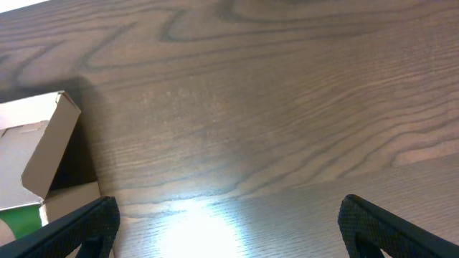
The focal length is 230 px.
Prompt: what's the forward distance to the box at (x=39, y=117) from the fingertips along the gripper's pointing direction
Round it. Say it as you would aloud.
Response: Twenty-two centimetres.

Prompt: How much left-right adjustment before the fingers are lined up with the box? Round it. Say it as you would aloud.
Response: Left by twenty-six centimetres.

